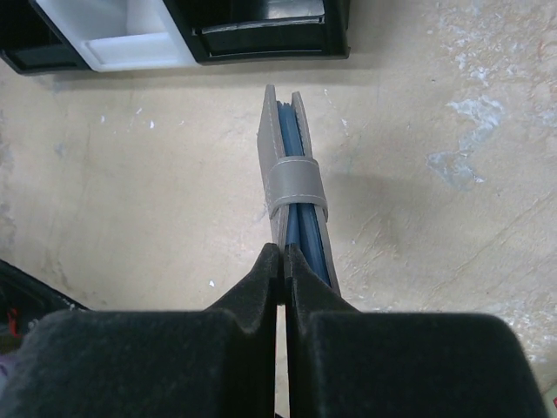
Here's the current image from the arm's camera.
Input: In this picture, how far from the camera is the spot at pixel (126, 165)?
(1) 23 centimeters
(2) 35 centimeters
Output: (2) 35 centimeters
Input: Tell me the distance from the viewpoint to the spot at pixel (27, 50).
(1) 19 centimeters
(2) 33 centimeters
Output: (2) 33 centimeters
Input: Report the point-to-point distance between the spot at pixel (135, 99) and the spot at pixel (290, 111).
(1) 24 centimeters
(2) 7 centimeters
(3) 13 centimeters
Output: (1) 24 centimeters
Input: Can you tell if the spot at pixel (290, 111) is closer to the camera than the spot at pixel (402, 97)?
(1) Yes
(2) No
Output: (1) Yes
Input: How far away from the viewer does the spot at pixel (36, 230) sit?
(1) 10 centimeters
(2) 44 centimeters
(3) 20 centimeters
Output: (2) 44 centimeters
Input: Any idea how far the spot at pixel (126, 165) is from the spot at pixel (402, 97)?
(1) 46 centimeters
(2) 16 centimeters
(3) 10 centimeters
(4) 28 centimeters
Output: (4) 28 centimeters
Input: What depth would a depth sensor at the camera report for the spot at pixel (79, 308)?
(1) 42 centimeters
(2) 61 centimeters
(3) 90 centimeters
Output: (1) 42 centimeters
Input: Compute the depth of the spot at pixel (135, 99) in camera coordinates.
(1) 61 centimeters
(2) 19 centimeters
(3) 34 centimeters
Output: (3) 34 centimeters
